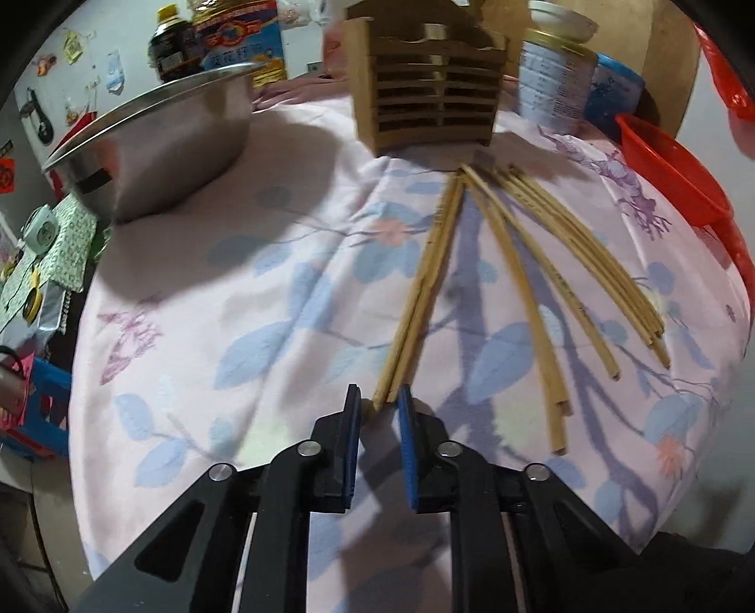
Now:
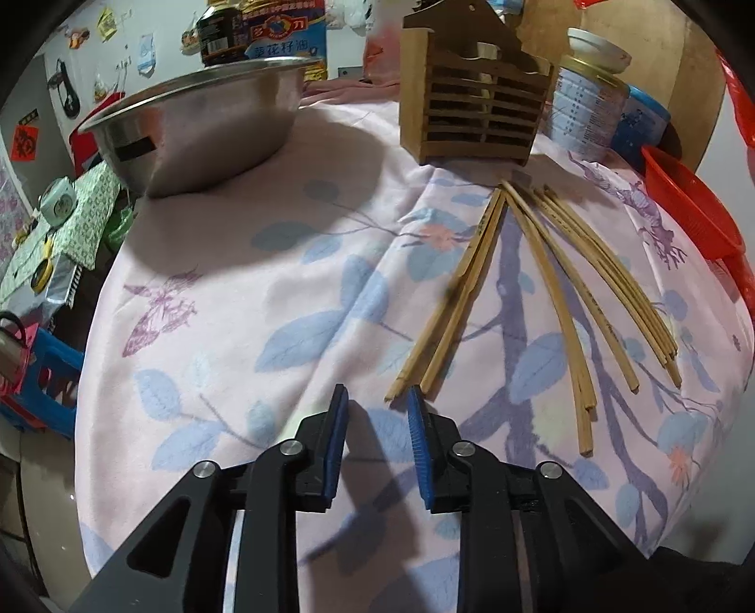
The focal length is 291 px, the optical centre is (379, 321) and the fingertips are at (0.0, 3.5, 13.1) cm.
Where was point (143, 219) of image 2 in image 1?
[111, 246]
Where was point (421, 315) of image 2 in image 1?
[370, 318]
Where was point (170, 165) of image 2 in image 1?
[131, 190]
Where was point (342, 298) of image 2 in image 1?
[290, 308]
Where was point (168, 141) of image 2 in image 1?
[126, 167]
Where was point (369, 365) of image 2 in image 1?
[317, 374]
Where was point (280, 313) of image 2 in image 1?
[232, 330]
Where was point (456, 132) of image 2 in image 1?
[409, 119]
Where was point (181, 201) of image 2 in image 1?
[145, 224]
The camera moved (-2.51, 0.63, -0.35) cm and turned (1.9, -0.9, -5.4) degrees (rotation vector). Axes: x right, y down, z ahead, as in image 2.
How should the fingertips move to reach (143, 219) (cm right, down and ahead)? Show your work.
Match in image 1: (111, 246)
Lens distortion: too large to triangulate
Depth: about 19.4 cm
Right of the camera: about -22.3 cm
Down from the camera: about -9.7 cm
From the fingertips = (right, down, depth) - fingertips = (-22.3, -9.7, 19.4) - (0.0, 3.5, 13.1) = (-22.3, -13.2, 6.3) cm
Between the fingers? no
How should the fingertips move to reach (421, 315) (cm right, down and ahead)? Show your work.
Match in image 1: (370, 318)
Lens distortion: small
Without the rotation = (370, 318) rotated by (-1.9, 0.9, 5.4) degrees = (374, 327)
Shift in x = 374 - 421 = -47 px
Pixels from centre = 374 - 379 = -5 px
Depth = (focal length * move right - pixels from centre * move ahead) / shift = (291 * (-2.51) - (-5) * (-0.35)) / (-47) = (-730.41 - 1.75) / (-47) = -732.16 / (-47) = 15.6 cm
Right of the camera = (x - centre x) * depth / focal length = (421 - 379) * 15.6 / 291 = 2.3 cm
Down from the camera = (y - centre y) * depth / focal length = (315 - 321) * 15.6 / 291 = -0.3 cm
From the fingertips = (right, down, depth) - fingertips = (2.3, -0.3, 15.6) - (0.0, 3.5, 13.1) = (2.3, -3.8, 2.5) cm
Between the fingers? no
